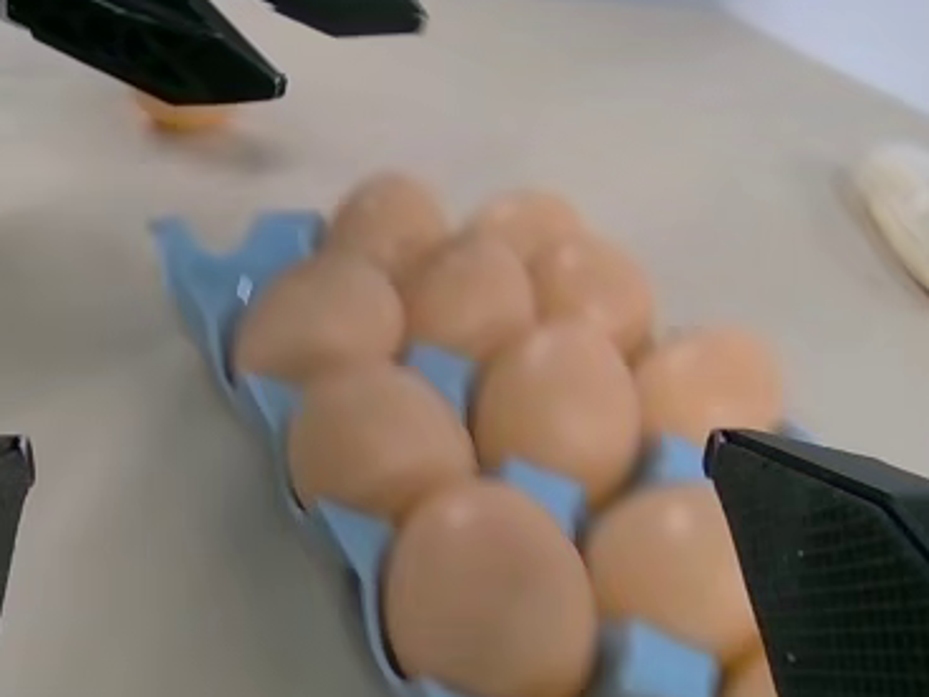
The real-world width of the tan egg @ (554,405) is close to 0.041m.
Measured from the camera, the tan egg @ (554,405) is 0.249m away.
